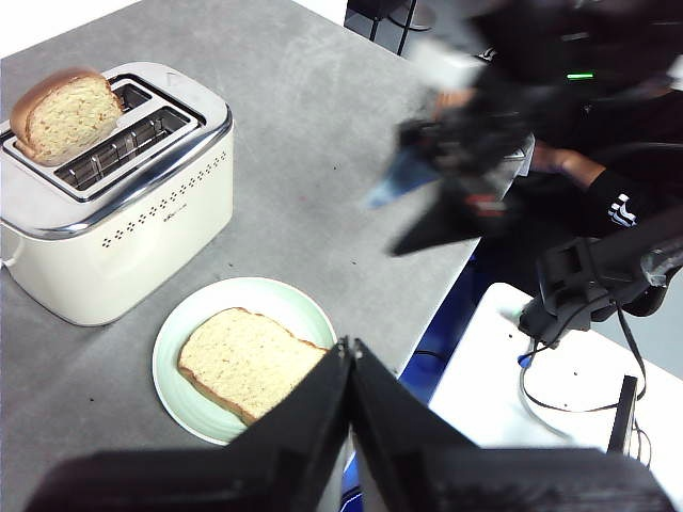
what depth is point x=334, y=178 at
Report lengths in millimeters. about 759 millimeters
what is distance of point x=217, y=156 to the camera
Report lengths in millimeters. about 522 millimeters
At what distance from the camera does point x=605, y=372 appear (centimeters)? about 62.8 centimeters
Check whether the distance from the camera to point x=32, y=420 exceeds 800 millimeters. no
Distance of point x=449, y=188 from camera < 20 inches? yes
